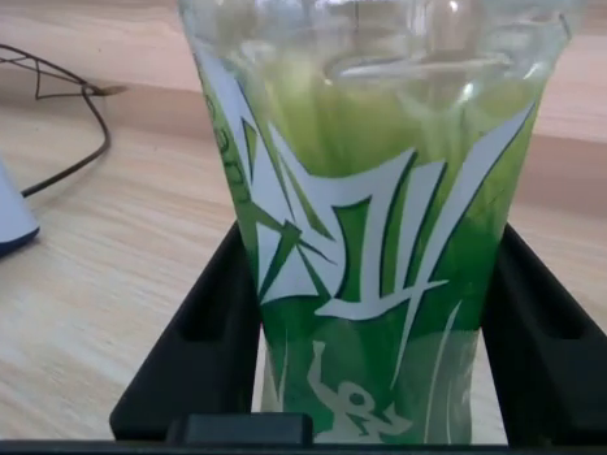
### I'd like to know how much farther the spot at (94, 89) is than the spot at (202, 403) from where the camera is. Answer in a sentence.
The spot at (94, 89) is farther by 53.8 centimeters.

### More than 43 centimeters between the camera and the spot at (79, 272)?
No.

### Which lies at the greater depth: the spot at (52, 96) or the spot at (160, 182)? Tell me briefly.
Farther: the spot at (52, 96)

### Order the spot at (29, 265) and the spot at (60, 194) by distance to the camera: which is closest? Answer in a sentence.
The spot at (29, 265) is closest.

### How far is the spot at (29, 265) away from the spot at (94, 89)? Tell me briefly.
About 42.0 centimeters.

